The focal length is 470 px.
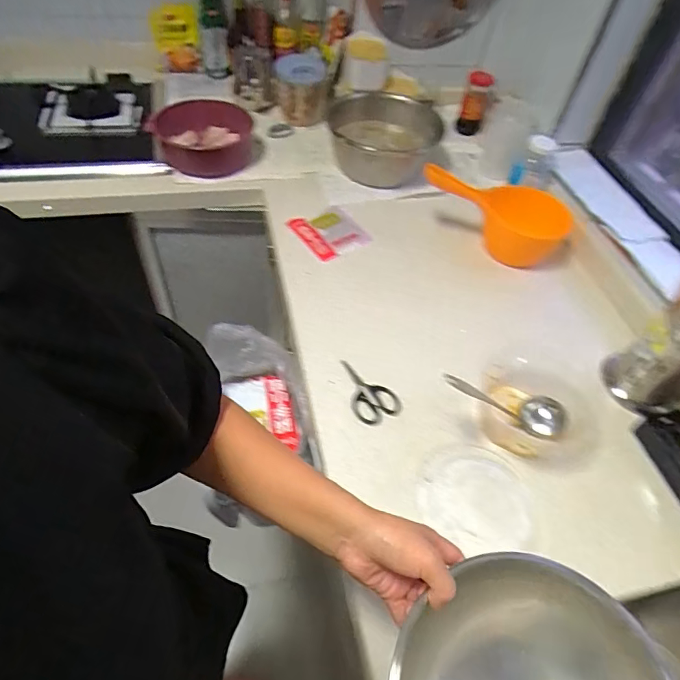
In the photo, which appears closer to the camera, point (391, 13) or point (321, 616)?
point (391, 13)

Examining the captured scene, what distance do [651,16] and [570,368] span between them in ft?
2.308

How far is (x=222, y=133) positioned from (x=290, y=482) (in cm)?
88.4

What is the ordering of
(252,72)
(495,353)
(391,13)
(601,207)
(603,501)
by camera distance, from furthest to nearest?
(252,72), (391,13), (601,207), (495,353), (603,501)

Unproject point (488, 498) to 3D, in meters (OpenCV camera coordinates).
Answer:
(0.193, 0.205, 0.613)

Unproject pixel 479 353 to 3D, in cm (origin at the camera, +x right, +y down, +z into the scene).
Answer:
(22.7, 2.2, 77.0)

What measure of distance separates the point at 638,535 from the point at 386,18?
3.787 ft

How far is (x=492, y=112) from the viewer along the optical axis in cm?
114.2

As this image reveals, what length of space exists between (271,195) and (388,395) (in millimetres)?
536

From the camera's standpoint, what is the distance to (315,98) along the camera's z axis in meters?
1.123

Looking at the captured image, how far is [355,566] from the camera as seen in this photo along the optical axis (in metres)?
0.382

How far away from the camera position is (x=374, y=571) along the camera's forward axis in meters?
0.386

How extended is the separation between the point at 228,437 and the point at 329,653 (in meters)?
1.072

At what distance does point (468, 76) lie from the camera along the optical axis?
117.3cm

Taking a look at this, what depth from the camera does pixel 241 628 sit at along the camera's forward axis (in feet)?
3.935

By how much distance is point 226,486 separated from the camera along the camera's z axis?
0.407m

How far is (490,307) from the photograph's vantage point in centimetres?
84.0

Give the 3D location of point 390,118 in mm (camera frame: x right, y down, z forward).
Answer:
(123, -536, 1146)

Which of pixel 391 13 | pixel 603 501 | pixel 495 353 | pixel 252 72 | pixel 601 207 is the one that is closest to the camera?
pixel 603 501

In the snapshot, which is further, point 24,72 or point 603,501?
point 24,72

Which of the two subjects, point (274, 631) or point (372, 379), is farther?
point (274, 631)

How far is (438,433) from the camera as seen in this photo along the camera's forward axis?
67.1cm

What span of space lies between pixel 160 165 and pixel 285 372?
1.795 ft
